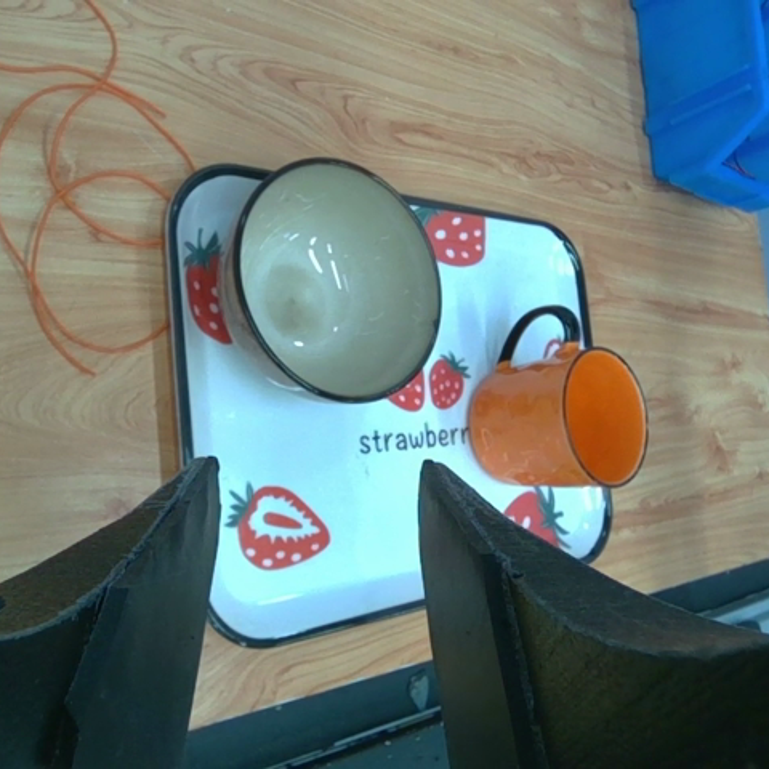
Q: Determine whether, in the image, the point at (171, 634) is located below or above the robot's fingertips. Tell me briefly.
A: In the image, the point at (171, 634) is below the robot's fingertips.
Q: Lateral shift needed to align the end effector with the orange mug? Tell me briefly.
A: Looks like 0.141 meters to the right.
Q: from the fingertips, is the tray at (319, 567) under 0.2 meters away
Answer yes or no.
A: no
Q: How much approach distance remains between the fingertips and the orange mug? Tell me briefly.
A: Approx. 0.179 meters.
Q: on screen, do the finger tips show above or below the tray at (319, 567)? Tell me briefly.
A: The finger tips appear above the tray at (319, 567) in the photo.
